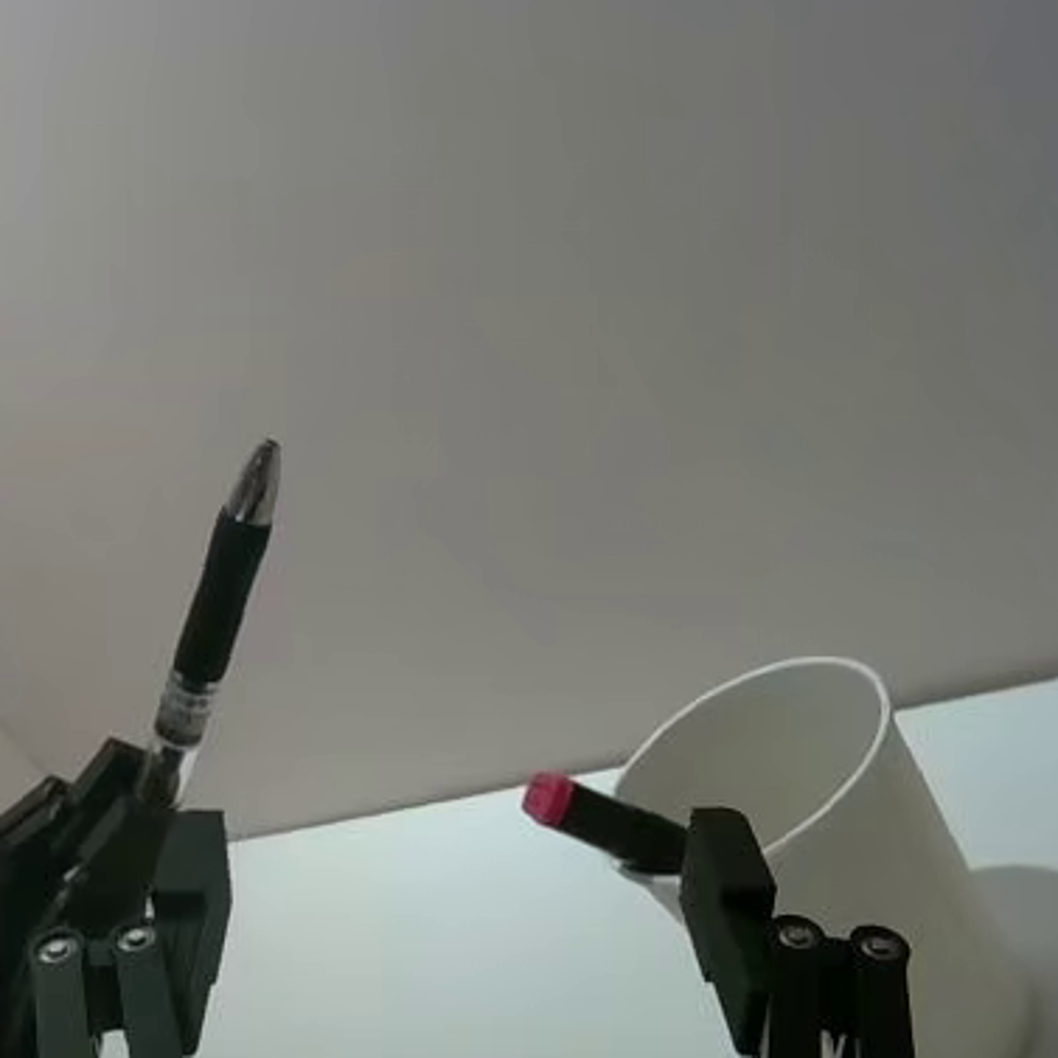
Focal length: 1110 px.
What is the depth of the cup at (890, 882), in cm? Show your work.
Real size ≈ 13.1 cm
Edge pixels: (708, 694), (1029, 1027)
Size in the image = √((1029 - 708)² + (1027 - 694)²) = 463 px
Distance = focal length × real size / size in the image = 1110 × 13.1 / 463 = 31.4 cm
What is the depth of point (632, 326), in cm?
43.1
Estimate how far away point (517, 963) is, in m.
0.504
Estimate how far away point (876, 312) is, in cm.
38.0
